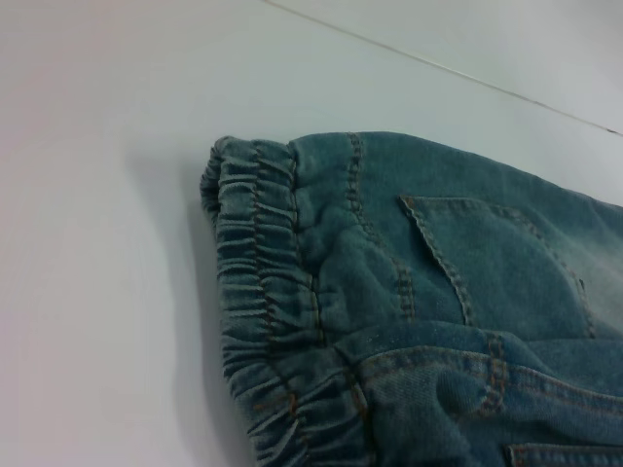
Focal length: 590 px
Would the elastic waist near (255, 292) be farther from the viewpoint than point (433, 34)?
No
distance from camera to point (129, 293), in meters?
About 0.242 meters
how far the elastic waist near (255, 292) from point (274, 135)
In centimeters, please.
About 12.1 centimeters
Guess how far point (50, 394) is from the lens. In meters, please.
About 0.206 meters
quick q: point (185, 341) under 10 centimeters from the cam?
No
